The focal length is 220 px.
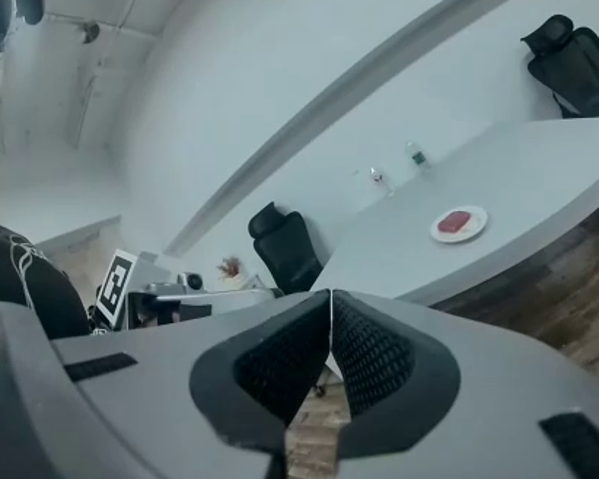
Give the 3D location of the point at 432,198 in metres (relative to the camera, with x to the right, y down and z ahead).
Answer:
(0.472, -0.131, 0.691)

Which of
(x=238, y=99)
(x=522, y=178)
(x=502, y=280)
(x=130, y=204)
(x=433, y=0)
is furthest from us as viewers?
(x=130, y=204)

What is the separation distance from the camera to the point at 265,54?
41.95 inches

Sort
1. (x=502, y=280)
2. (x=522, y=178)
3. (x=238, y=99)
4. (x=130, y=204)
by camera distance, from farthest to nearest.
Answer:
(x=130, y=204), (x=238, y=99), (x=502, y=280), (x=522, y=178)

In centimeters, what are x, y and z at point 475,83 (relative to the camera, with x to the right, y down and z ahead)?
(95.1, -80.8, 76.2)

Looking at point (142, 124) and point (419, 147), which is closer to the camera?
point (419, 147)

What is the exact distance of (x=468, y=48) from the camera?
2.249 feet

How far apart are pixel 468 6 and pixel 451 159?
947mm

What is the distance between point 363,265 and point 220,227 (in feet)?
5.362

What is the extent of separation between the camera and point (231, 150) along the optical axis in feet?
4.834

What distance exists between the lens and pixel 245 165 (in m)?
1.498

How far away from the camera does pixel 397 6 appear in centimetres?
65.2

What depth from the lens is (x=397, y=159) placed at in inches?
45.02

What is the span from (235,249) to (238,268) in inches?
7.44

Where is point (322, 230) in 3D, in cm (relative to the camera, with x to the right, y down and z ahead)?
(16.4, -5.9, 157.5)

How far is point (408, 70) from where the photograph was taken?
0.891 m

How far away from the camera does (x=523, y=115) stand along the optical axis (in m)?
0.712

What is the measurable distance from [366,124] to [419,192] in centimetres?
56.7

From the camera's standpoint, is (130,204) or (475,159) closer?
(475,159)

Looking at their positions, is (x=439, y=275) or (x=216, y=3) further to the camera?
(x=216, y=3)

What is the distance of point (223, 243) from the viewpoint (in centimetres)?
208.4

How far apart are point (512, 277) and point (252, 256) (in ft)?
6.232

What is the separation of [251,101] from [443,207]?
1.294 meters
